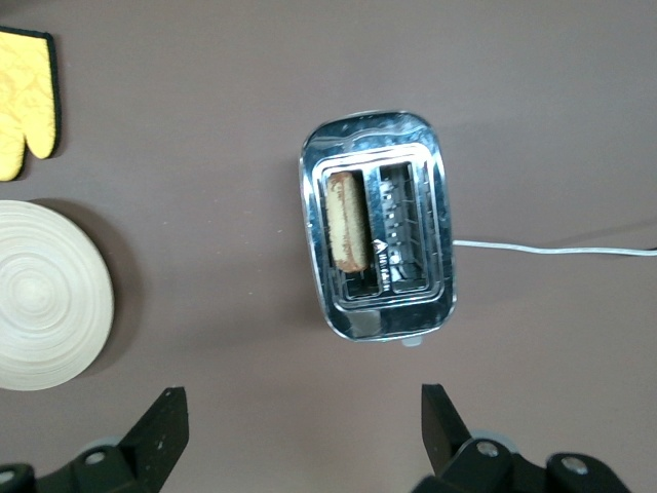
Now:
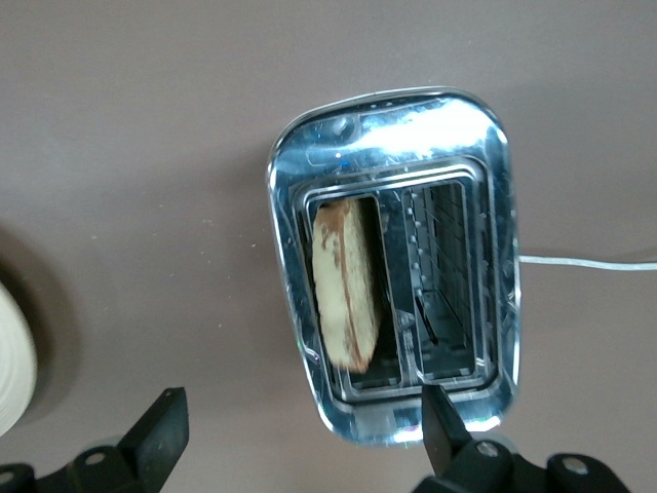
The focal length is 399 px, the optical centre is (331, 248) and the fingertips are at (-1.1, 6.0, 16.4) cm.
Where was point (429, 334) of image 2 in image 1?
[401, 275]
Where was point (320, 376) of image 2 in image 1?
[328, 287]
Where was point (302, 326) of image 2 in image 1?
[317, 249]
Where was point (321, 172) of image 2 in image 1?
[332, 153]
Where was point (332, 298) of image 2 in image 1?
[337, 217]
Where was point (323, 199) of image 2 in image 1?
[332, 172]
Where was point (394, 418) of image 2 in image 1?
[377, 320]
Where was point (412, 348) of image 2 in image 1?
[385, 265]
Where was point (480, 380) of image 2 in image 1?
[431, 292]
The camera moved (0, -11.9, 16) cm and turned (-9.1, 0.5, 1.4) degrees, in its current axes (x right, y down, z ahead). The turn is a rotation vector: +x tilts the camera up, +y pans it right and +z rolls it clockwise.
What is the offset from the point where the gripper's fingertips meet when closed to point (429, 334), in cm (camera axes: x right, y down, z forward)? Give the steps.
Same point in image 1: (401, 275)
Lens distortion: small
With the camera's turn undone = (401, 275) rotated by (9.1, -0.5, -1.4) degrees = (397, 210)
Parallax in y = 210 - 334 = -124 px
Pixels from centre = 210 - 248 = -38 px
Depth = (focal length × move down - pixels from centre × move ahead) / parallax = (399 × (-11.9) - (-38) × 16) / (-124) = (-4748.1 - (-608)) / (-124) = -4140.1 / (-124) = 33.4 cm
Right of the camera = (x - centre x) × depth / focal length = (429 - 331) × 33.4 / 399 = 8.2 cm
Down from the camera = (y - centre y) × depth / focal length = (334 - 248) × 33.4 / 399 = 7.2 cm
Offset = (right, down, depth) - fingertips = (8.2, 7.2, 33.4) - (-1.1, 6.0, 16.4) = (9.3, 1.2, 17.0) cm
Between the fingers? no
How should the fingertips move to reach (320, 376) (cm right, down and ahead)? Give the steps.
Same point in image 1: (328, 287)
Lens distortion: small
With the camera's turn undone = (328, 287) rotated by (9.1, -0.5, -1.4) degrees = (325, 224)
Parallax in y = 224 - 376 = -152 px
Pixels from centre = 224 - 248 = -24 px
Depth = (focal length × move down - pixels from centre × move ahead) / parallax = (399 × (-11.9) - (-24) × 16) / (-152) = (-4748.1 - (-384)) / (-152) = -4364.1 / (-152) = 28.7 cm
Right of the camera = (x - centre x) × depth / focal length = (320 - 331) × 28.7 / 399 = -0.8 cm
Down from the camera = (y - centre y) × depth / focal length = (376 - 248) × 28.7 / 399 = 9.2 cm
Offset = (right, down, depth) - fingertips = (-0.8, 9.2, 28.7) - (-1.1, 6.0, 16.4) = (0.3, 3.2, 12.3) cm
Between the fingers? no
